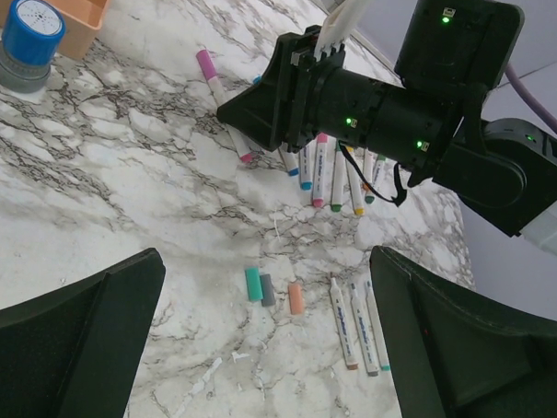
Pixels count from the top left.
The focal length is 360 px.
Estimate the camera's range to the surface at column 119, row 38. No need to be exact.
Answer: 12 inches
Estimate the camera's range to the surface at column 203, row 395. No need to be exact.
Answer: 11 inches
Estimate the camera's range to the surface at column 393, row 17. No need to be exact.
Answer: 26 inches
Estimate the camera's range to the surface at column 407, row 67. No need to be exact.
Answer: 10 inches
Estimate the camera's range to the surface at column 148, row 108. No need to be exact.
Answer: 13 inches
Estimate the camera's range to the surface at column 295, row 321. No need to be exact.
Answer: 15 inches
